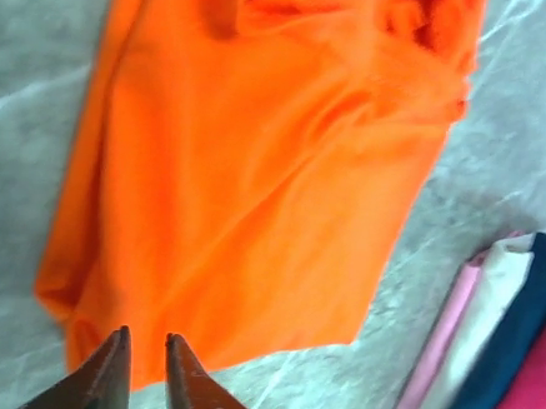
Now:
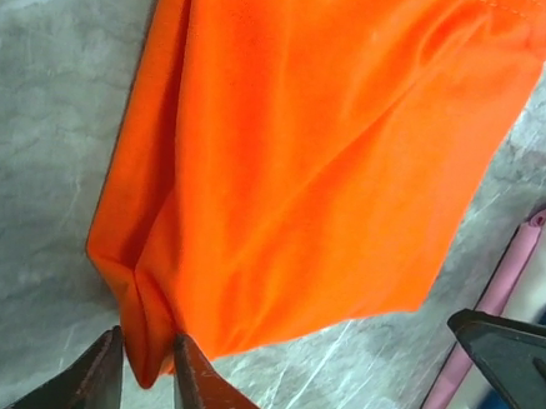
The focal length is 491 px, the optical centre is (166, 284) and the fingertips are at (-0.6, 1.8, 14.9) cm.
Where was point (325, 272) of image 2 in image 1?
[248, 310]
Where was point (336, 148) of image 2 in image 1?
[242, 211]
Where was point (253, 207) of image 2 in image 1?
[172, 259]
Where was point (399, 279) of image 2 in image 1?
[326, 315]
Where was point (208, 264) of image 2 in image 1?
[138, 305]
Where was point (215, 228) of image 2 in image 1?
[141, 275]
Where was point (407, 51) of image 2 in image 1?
[298, 136]
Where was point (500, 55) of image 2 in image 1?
[401, 128]
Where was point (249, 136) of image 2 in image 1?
[165, 203]
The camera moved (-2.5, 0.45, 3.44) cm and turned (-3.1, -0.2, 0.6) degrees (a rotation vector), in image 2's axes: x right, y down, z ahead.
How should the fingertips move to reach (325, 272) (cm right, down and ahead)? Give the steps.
In image 1: (248, 310)
Lens distortion: small
Corrected for the turn = (248, 310) rotated by (3.1, 0.2, -0.6) degrees = (250, 283)
Parallax in x = 250 - 325 = -75 px
Pixels from centre = 250 - 166 = 84 px
Depth = (focal length · move right - pixels from centre · move ahead) / parallax = (491 · (-2.5) - 84 · 3.44) / (-75) = (-1227.5 - 288.96) / (-75) = -1516.46 / (-75) = 20.2 cm
Right of the camera = (x - centre x) · depth / focal length = (325 - 166) · 20.2 / 491 = 6.5 cm
Down from the camera = (y - centre y) · depth / focal length = (272 - 284) · 20.2 / 491 = -0.5 cm
Offset = (right, down, depth) - fingertips = (6.5, -0.5, 20.2) - (-0.6, 1.8, 14.9) = (7.1, -2.3, 5.3) cm
Would the fingertips close on that exact spot? no
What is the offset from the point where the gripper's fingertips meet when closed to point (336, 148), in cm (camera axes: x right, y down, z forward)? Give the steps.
In image 1: (242, 211)
Lens distortion: small
Corrected for the turn = (242, 211) rotated by (3.1, 0.2, -0.6) degrees = (244, 183)
Parallax in x = 244 - 336 = -92 px
Pixels from centre = 244 - 166 = 78 px
Depth = (focal length · move right - pixels from centre · move ahead) / parallax = (491 · (-2.5) - 78 · 3.44) / (-92) = (-1227.5 - 268.32) / (-92) = -1495.82 / (-92) = 16.3 cm
Right of the camera = (x - centre x) · depth / focal length = (336 - 166) · 16.3 / 491 = 5.6 cm
Down from the camera = (y - centre y) · depth / focal length = (148 - 284) · 16.3 / 491 = -4.5 cm
Offset = (right, down, depth) - fingertips = (5.6, -4.5, 16.3) - (-0.6, 1.8, 14.9) = (6.2, -6.3, 1.4) cm
Would the fingertips close on that exact spot? no
